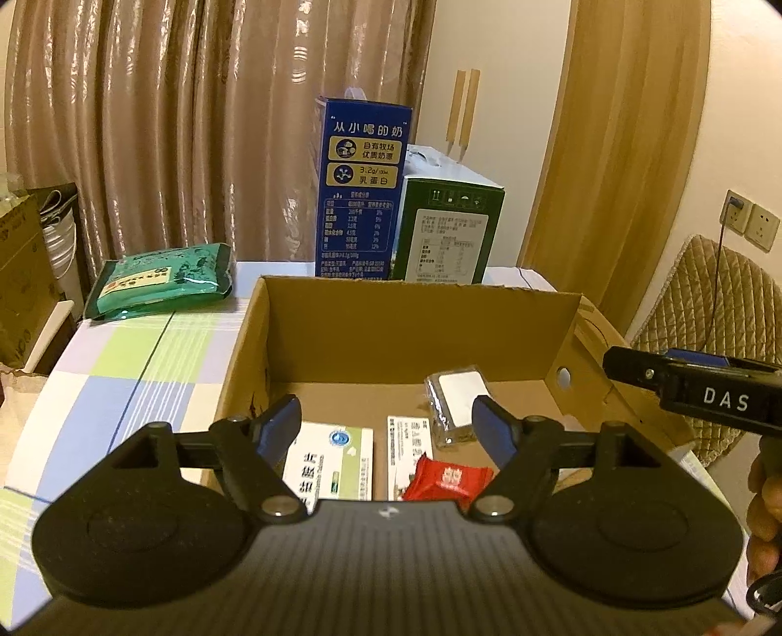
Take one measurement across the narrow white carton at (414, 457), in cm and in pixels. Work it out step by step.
Physical size ≈ 3.7 cm
Edge pixels: (387, 458), (432, 457)
Size in pixels = √((432 - 387)² + (458 - 457)²) = 45 px
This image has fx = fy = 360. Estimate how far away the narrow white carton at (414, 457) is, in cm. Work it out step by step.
Depth = focal length · physical size / size in pixels = 360 · 3.7 / 45 = 29.6 cm
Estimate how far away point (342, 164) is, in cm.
35.3
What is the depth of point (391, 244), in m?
0.422
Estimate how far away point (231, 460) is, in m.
0.074
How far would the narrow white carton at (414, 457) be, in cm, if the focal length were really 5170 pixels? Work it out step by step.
Depth = focal length · physical size / size in pixels = 5170 · 3.7 / 45 = 425.1 cm
